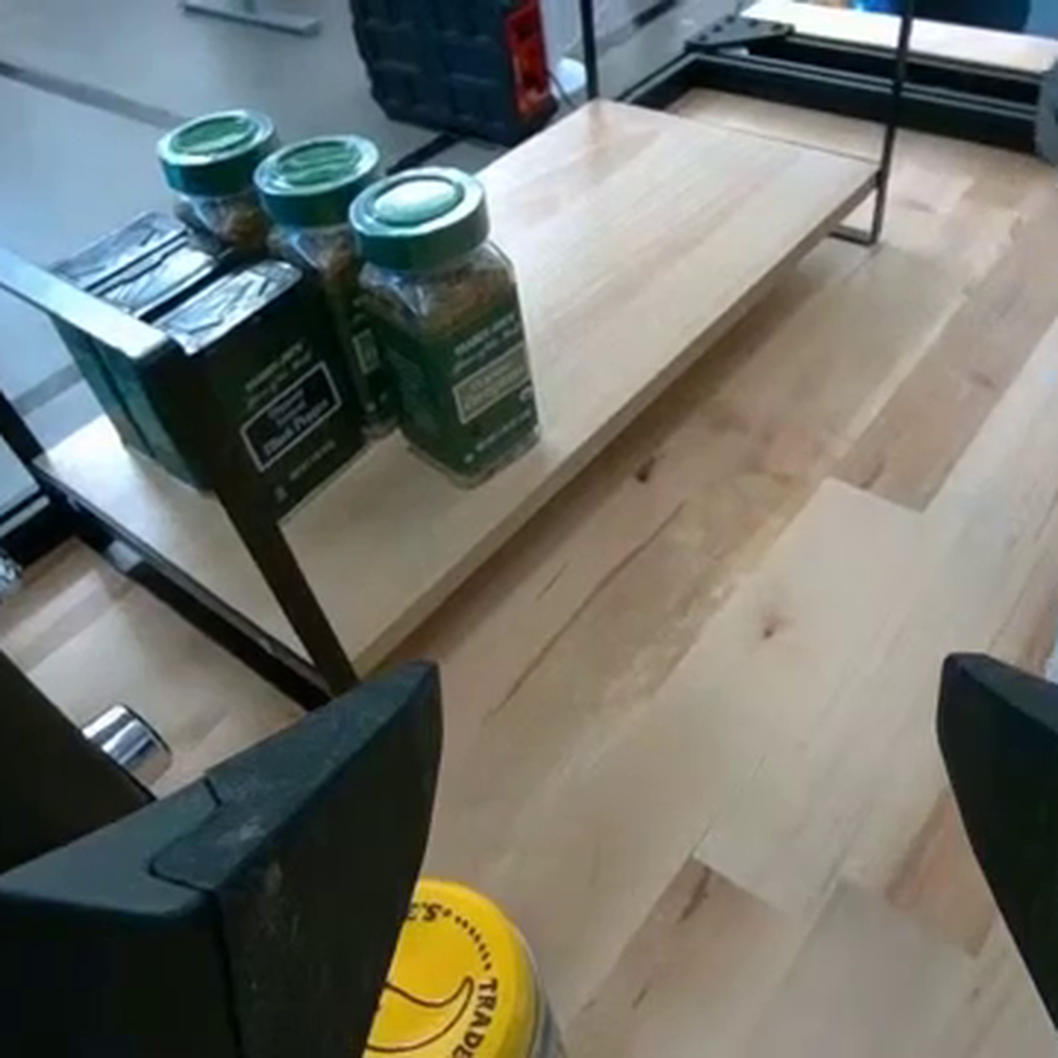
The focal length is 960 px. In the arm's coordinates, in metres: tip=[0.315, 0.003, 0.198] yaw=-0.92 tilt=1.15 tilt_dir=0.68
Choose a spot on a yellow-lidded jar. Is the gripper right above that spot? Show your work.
Yellow-lidded jar: at (462, 1009)
Going straight down, the gripper lands: below the image
Gap right in the image ≈ -0.042 m
Gap up in the image ≈ 0.002 m
Image right, in the arm's axes = (cos(yaw), sin(yaw)) = (cos(-0.92), sin(-0.92)) = (0.606, -0.796)
Image up, in the arm's axes = (-sin(yaw), cos(yaw)) = (0.796, 0.606)
Move = gap right · image right + gap up · image up = -0.042 · (0.606, -0.796) + 0.002 · (0.796, 0.606) = (-0.024, 0.035) m
Target = tip + move = (0.315, 0.003) + (-0.024, 0.035) = (0.291, 0.038) m
Distance to move = √((-0.024)² + 0.035²) = 0.042 m
Lined up (within 0.02 m)? 0.042 ≥ 0.02, so no
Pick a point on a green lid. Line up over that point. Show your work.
Green lid: at (418, 210)
Going straight down, the gripper lands: below the image
Gap right in the image ≈ -0.069 m
Gap up in the image ≈ 0.228 m
Image right, in the arm's axes = (cos(yaw), sin(yaw)) = (cos(-0.92), sin(-0.92)) = (0.606, -0.796)
Image up, in the arm's axes = (-sin(yaw), cos(yaw)) = (0.796, 0.606)
Move = gap right · image right + gap up · image up = -0.069 · (0.606, -0.796) + 0.228 · (0.796, 0.606) = (0.140, 0.193) m
Target = tip + move = (0.315, 0.003) + (0.140, 0.193) = (0.455, 0.196) m
Distance to move = √(0.140² + 0.193²) = 0.238 m
Already lined up (within 0.02 m)? 0.238 ≥ 0.02, so no
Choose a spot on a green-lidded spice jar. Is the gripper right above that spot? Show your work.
Green-lidded spice jar: at (439, 274)
Going straight down, the gripper lands: below the image
Gap right in the image ≈ -0.065 m
Gap up in the image ≈ 0.219 m
Image right, in the arm's axes = (cos(yaw), sin(yaw)) = (cos(-0.92), sin(-0.92)) = (0.606, -0.796)
Image up, in the arm's axes = (-sin(yaw), cos(yaw)) = (0.796, 0.606)
Move = gap right · image right + gap up · image up = -0.065 · (0.606, -0.796) + 0.219 · (0.796, 0.606) = (0.135, 0.184) m
Target = tip + move = (0.315, 0.003) + (0.135, 0.184) = (0.450, 0.187) m
Distance to move = √(0.135² + 0.184²) = 0.228 m
Lined up (within 0.02 m)? 0.228 ≥ 0.02, so no
